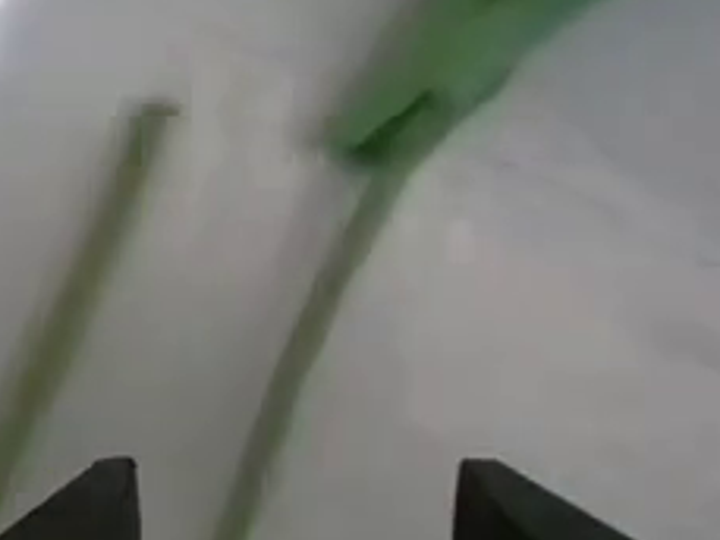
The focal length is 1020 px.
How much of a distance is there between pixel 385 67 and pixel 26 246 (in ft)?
0.18

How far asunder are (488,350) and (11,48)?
3.03 inches

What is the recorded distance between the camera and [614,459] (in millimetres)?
155

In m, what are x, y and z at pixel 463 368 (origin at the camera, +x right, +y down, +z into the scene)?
(0.014, 0.014, 0.146)

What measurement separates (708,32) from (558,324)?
0.05 meters

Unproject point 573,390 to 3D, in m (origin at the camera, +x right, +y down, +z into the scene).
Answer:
(0.030, 0.018, 0.152)

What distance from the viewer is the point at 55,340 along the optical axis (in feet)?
0.42

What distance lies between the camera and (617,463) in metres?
0.15

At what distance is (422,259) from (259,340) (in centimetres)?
2.6

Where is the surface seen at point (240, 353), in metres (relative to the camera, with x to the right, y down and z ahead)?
(-0.016, 0.011, 0.136)

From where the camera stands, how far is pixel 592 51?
5.98 inches

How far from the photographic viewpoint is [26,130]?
126 millimetres

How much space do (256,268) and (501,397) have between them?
0.04 meters

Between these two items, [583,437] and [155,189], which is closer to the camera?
[155,189]

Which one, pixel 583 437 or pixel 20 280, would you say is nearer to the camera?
pixel 20 280

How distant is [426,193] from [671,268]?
0.04 m

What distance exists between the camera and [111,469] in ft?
0.32

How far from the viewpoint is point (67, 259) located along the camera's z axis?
128mm

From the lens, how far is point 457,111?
5.70 inches

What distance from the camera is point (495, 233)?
0.15m
